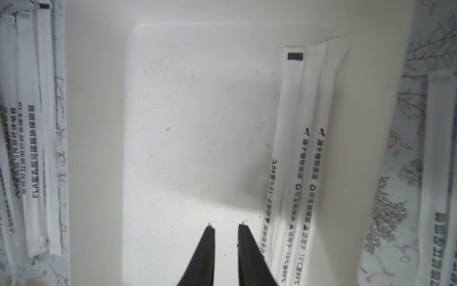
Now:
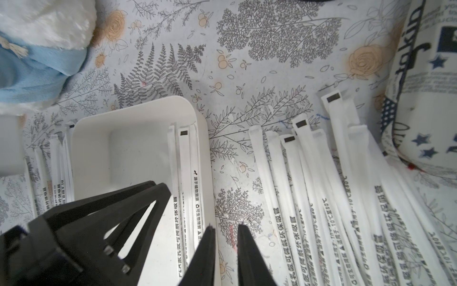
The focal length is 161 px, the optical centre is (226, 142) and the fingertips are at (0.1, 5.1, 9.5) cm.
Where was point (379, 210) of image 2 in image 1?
out of view
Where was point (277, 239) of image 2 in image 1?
[418, 254]
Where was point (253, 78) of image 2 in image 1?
out of view
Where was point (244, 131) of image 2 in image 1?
[414, 78]
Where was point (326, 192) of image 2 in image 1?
out of view
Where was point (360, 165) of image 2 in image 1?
out of view
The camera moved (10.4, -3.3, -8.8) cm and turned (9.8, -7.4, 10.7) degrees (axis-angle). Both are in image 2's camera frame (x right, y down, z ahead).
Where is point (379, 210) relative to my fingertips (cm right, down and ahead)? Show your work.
Same point in image 1: out of view, so can't triangulate
Depth ~ 13.5 cm
Right of the camera ~ 13.0 cm
Down from the camera ~ 5.3 cm
From the fingertips = (right, down, depth) - fingertips = (13.0, 5.3, 13.5) - (0.1, 5.1, 9.5) = (12.9, 0.2, 4.0) cm
Would closing now pinch that exact spot? no
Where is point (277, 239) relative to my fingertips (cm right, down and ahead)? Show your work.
Same point in image 1: (418, 254)
Lens distortion: small
Without the rotation = (418, 254) rotated by (-9.8, 7.4, -10.7) degrees = (546, 276)
Parallax in x = 546 - 277 = 269 px
Pixels from centre = 546 - 226 = 320 px
Depth = (focal length * move right - pixels from centre * move ahead) / parallax = (161 * 10.4 - 320 * (-8.8)) / 269 = (1674.4 - (-2816)) / 269 = 4490.4 / 269 = 16.7 cm
Right of the camera ~ 5.3 cm
Down from the camera ~ 9.3 cm
From the fingertips = (right, down, depth) - fingertips = (5.3, 9.3, 16.7) - (0.1, 5.1, 9.5) = (5.2, 4.2, 7.2) cm
Would closing now pinch that exact spot? no
